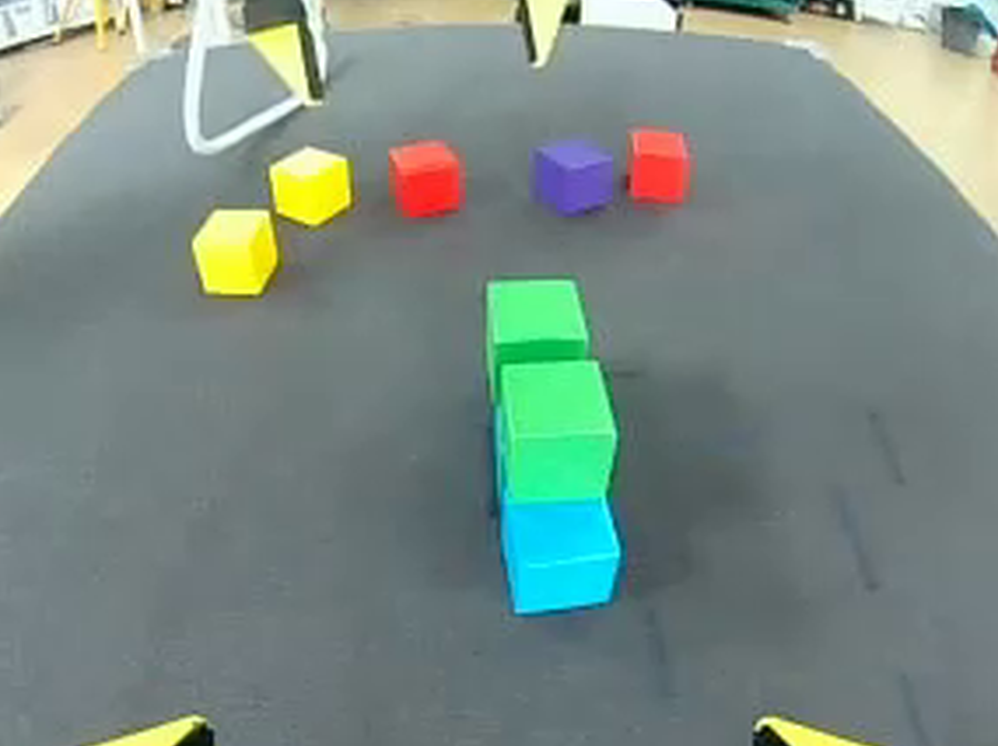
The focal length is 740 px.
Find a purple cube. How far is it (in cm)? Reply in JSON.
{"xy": [576, 180], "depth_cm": 36.4}
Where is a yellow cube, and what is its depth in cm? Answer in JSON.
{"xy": [232, 250], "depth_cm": 31.7}
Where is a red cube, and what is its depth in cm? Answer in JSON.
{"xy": [428, 173], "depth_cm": 36.1}
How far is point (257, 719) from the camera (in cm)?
20.5
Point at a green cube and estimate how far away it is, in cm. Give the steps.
Location: (562, 429)
Opposite edges: (556, 362), (556, 502)
Size in pixels = 502 − 362 = 140 px
Real size ≈ 4.1 cm
Distance from the camera = focal length × real size / size in pixels = 740 × 4.1 / 140 = 21.7 cm
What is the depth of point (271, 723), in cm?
20.4
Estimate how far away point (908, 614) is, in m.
0.228
